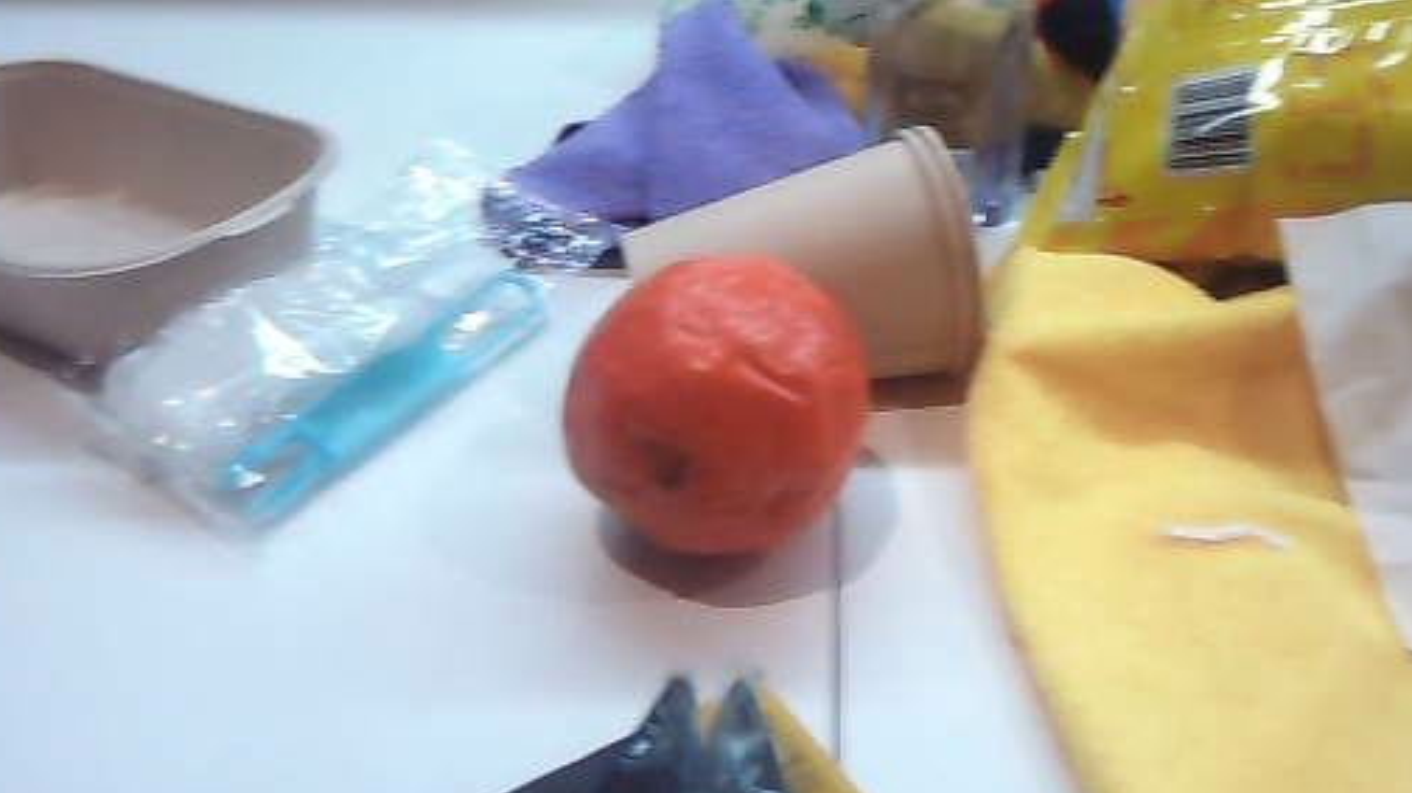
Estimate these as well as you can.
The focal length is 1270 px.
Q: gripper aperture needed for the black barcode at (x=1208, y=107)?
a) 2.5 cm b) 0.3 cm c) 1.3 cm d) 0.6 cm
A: a) 2.5 cm
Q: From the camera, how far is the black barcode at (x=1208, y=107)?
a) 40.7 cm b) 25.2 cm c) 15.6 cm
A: a) 40.7 cm
